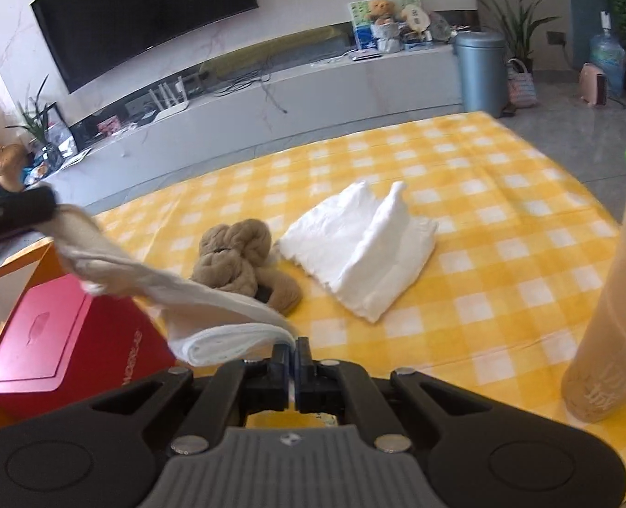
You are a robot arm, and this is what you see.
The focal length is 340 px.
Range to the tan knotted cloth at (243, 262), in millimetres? approximately 318 mm
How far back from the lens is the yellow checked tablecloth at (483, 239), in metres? approximately 0.317 m
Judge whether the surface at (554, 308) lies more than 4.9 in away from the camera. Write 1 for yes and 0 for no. 1
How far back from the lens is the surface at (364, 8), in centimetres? approximately 141.6 cm
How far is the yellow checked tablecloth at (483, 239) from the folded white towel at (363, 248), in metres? approximately 0.142 m
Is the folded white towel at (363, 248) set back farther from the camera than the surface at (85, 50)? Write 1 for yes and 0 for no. 0
